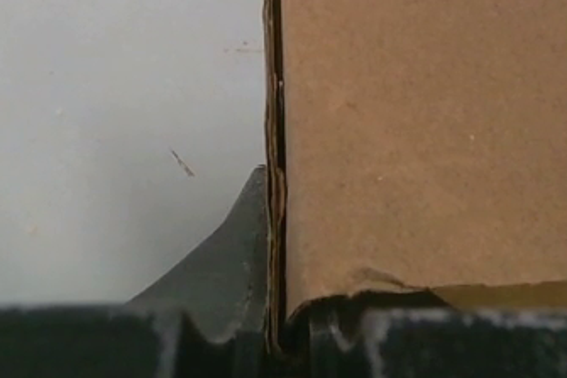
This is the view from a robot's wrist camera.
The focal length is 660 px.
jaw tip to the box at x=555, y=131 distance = 7.4 centimetres
